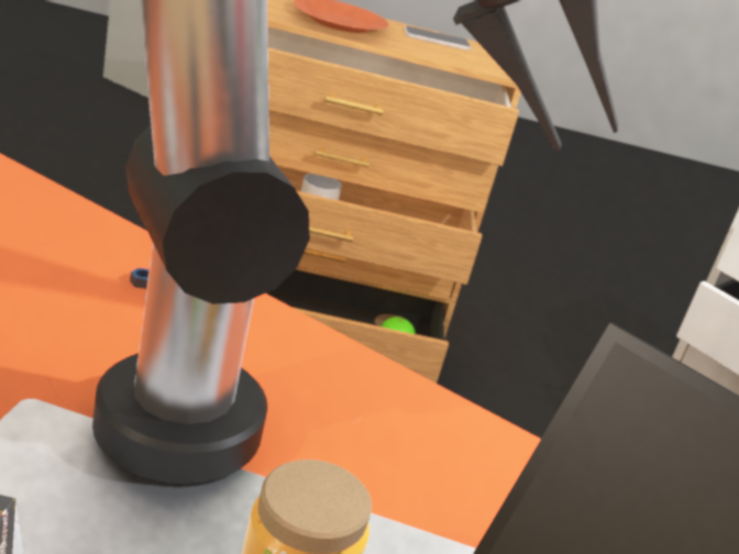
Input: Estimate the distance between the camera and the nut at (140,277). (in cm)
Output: 84.4
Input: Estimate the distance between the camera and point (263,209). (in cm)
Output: 55.9
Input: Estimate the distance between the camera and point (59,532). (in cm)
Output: 58.2
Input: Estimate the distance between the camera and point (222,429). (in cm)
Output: 64.5
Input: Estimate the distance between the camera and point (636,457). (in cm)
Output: 53.4
